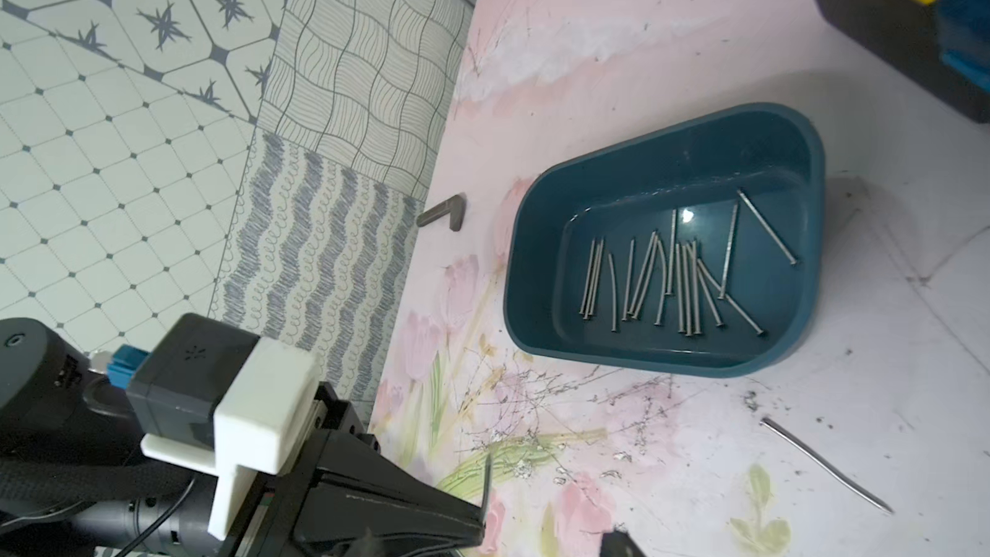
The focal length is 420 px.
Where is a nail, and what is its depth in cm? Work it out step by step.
Position in the image: (737, 190)
Edges: (737, 189), (795, 263)
Size in the image = sqrt((795 - 737)^2 + (263 - 189)^2) = 94 px
True size ≈ 6.7 cm
Depth = focal length * true size / size in the image = 420 * 6.7 / 94 = 29.9 cm
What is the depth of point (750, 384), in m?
0.294
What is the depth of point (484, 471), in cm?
48.1
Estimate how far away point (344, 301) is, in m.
0.693
